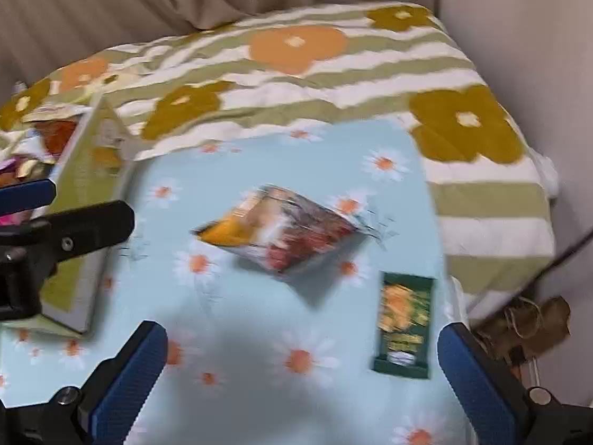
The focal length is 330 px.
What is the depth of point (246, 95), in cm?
79.0
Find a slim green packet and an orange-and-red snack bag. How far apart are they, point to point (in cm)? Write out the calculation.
Slim green packet: pixel (404, 323), depth ≈ 27.7 cm
Orange-and-red snack bag: pixel (281, 231), depth ≈ 27.6 cm
Difference in the image plane ≈ 13.9 cm
Depth difference = 27.7 - 27.6 = 0.1 cm
Straight-line distance = √(difference in the image plane² + depth difference²) = √(13.9² + 0.1²) = 13.9 cm
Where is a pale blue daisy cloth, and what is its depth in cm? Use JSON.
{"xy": [246, 403], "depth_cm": 27.0}
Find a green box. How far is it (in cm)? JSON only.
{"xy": [79, 174], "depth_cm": 32.0}
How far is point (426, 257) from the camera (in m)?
0.311
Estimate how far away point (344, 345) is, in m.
0.285
